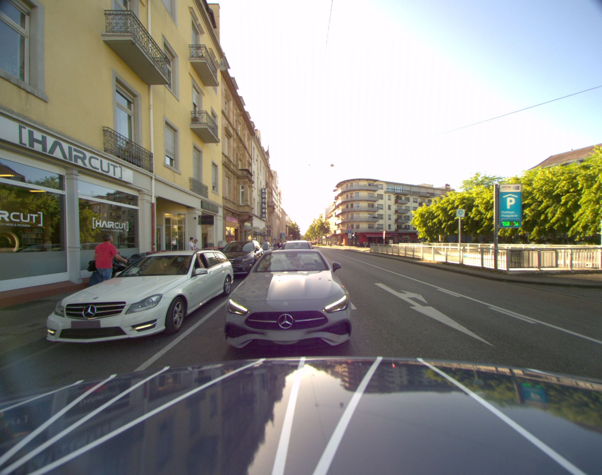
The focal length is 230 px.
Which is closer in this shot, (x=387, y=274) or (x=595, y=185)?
(x=387, y=274)

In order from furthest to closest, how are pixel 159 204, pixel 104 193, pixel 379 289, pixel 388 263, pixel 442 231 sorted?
1. pixel 442 231
2. pixel 388 263
3. pixel 159 204
4. pixel 104 193
5. pixel 379 289

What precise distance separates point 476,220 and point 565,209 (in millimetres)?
9662

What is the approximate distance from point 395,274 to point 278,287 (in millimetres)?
8956

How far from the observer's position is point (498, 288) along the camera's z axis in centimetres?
791

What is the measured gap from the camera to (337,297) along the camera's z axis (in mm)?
3426

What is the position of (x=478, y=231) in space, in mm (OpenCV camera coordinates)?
(20698, -733, 26318)

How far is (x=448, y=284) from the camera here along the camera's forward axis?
8629mm

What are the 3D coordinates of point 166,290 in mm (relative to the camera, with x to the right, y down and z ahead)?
(-2471, 977, 4166)

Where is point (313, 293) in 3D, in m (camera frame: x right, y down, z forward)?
(0.19, 0.86, 3.43)

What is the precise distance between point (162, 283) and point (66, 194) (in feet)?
16.8

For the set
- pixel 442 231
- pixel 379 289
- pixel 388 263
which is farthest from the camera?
pixel 442 231

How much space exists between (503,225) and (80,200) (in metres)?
16.4

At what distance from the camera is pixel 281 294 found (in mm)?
3350

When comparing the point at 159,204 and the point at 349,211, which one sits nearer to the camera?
the point at 159,204

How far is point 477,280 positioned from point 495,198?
3.88 meters

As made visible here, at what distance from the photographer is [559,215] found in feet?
55.0

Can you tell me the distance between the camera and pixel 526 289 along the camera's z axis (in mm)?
7839

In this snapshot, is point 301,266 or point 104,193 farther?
point 104,193

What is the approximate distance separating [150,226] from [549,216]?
1082 inches

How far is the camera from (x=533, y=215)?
1899cm

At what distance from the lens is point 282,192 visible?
8028 centimetres

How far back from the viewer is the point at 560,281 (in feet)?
27.4
